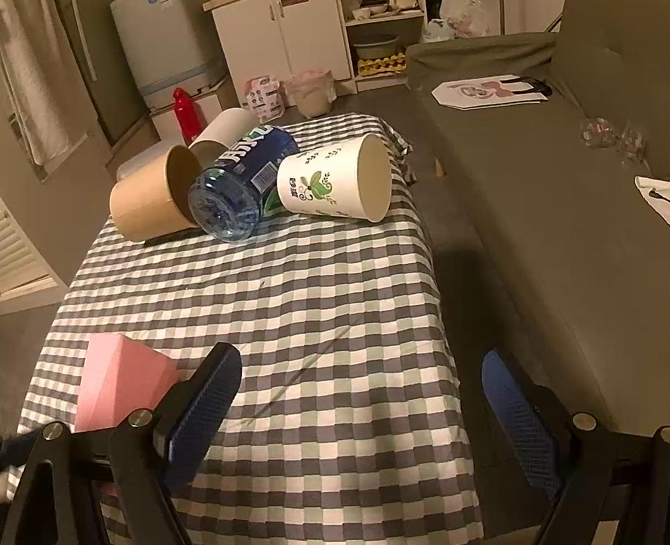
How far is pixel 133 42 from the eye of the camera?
137.4 cm

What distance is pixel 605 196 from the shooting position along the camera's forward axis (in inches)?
19.93

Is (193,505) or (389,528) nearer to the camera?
(389,528)

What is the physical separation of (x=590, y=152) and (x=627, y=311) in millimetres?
446

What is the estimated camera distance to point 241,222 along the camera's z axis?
0.956ft

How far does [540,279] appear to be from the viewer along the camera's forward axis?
0.45 meters

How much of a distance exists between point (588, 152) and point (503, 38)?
1.882ft

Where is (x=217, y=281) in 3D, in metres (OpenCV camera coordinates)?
(-0.097, 0.009, 0.274)

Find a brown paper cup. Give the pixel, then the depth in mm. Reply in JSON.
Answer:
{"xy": [155, 201], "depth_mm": 286}

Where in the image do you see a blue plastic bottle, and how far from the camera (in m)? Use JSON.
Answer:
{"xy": [241, 184], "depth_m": 0.271}

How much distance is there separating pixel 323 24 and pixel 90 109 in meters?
1.30

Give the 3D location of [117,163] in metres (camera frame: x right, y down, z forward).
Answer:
(-1.158, -0.548, 1.478)

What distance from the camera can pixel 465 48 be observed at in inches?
34.85

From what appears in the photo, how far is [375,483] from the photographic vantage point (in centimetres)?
15.1

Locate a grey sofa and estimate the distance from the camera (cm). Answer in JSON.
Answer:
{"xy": [615, 215], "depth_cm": 47.3}

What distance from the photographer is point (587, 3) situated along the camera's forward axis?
0.55m

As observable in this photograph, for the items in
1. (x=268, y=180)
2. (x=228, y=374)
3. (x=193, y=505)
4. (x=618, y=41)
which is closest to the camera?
(x=228, y=374)

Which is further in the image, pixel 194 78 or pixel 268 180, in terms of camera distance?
pixel 194 78

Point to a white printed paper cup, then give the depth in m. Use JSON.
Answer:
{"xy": [333, 187], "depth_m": 0.252}

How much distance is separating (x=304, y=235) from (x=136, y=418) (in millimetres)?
228

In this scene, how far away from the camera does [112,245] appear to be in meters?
0.36
